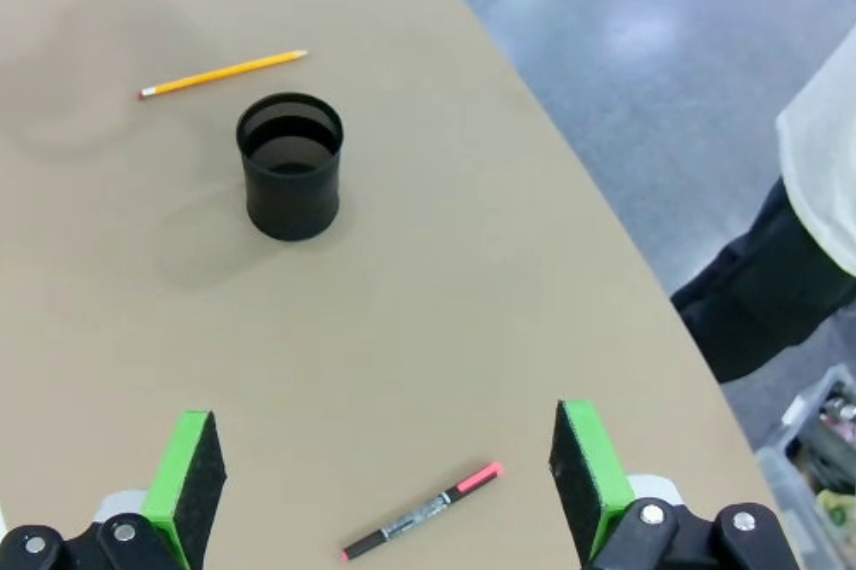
Prompt: How wide does the hand have to open to take the pen holder at pixel column 290, row 133?
Response: 71mm

Prompt: So how far is the pencil at pixel column 297, row 54 from the pen holder at pixel column 290, row 133?
Response: 160mm

Prompt: Who is nearer to the camera, the pencil at pixel column 297, row 54 or the pen holder at pixel column 290, row 133?
Response: The pen holder

